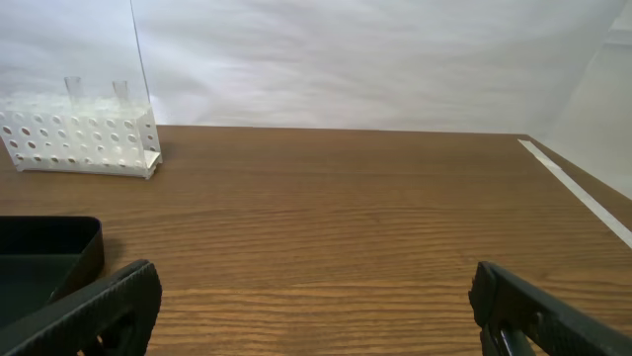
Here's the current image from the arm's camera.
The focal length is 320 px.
**Question:** Does aligning the hand with the black tray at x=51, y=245 involve moving right?
**Answer:** no

**Question:** how far do the fingers have to go forward to get to the black tray
Round it. Reply in plain English.
**Answer:** That'd be 14 cm.

